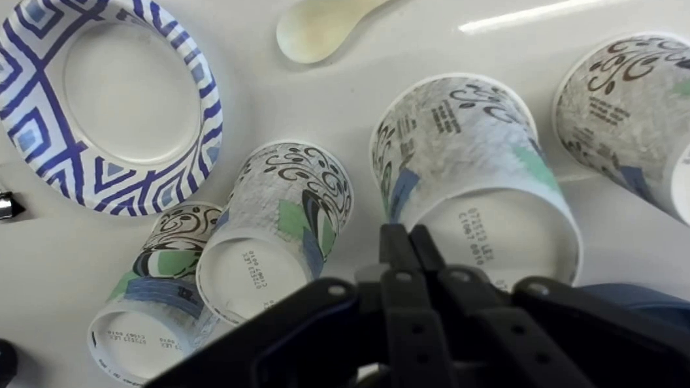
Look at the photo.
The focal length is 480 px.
Operator: Can you tell if the spot at (x=634, y=251) is more than 58 centimeters away from the camera?
Options: Yes | No
Robot: No
Operator: Tell me if the spoon at (x=317, y=31) is beyond 60 centimeters from the camera.
Options: No | Yes
Robot: No
Operator: Tell me the distance from the viewpoint to the spot at (x=194, y=307).
Options: 48.7 centimeters | 28.6 centimeters
Robot: 28.6 centimeters
Operator: Please compute the straight-line distance between the spot at (x=194, y=307) and the held cup at (x=455, y=148).
Options: 18.6 centimeters | 11.4 centimeters
Robot: 18.6 centimeters
Operator: Let me know the depth of the held cup at (x=455, y=148).
Options: 2.6 centimeters | 9.9 centimeters | 19.1 centimeters | 5.1 centimeters
Robot: 19.1 centimeters
Operator: Hey, which is nearer the camera, the patterned dish at (x=33, y=115) or the spot at (x=260, y=224)?
Options: the spot at (x=260, y=224) | the patterned dish at (x=33, y=115)
Robot: the spot at (x=260, y=224)
